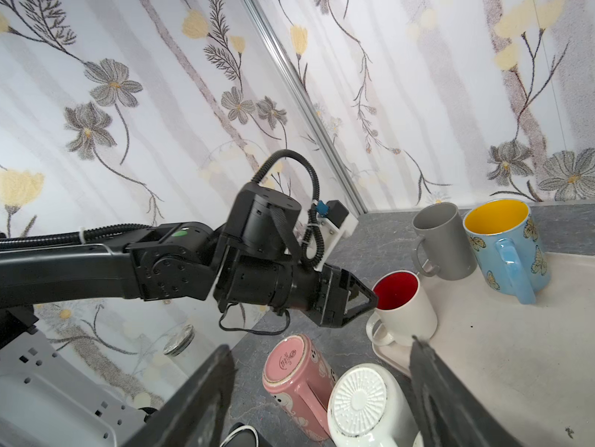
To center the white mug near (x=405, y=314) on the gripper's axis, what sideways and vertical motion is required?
right 130 millimeters, down 202 millimeters
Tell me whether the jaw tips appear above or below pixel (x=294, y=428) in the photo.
above
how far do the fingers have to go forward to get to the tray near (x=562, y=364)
120 millimeters
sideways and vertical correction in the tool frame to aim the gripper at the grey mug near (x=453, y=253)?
right 234 millimeters, down 166 millimeters
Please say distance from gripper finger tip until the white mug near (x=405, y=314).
317 millimeters
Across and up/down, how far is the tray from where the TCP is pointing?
right 278 millimeters, down 184 millimeters
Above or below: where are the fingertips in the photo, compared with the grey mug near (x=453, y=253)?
below
